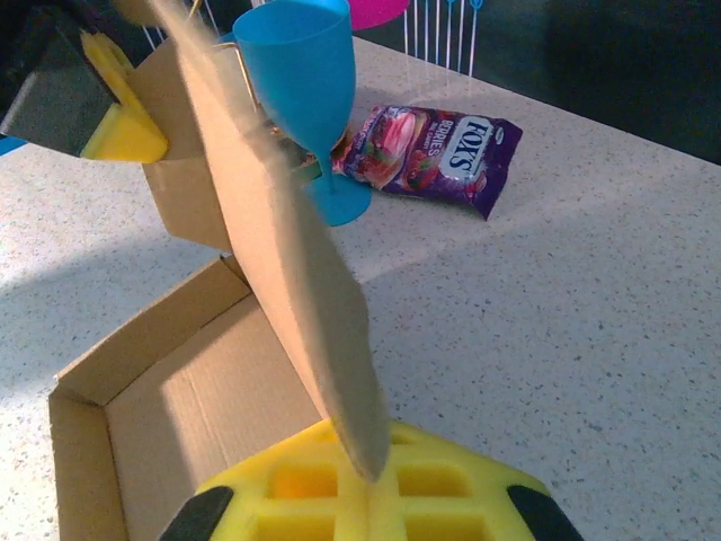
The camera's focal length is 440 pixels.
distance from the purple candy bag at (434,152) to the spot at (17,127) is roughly 30.5 centimetres
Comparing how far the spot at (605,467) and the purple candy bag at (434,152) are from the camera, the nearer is the spot at (605,467).
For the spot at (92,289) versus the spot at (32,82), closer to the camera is the spot at (32,82).
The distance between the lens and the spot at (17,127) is 20.4 centimetres.
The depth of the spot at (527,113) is 47.6 centimetres.
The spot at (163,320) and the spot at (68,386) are 7.2 centimetres apart.
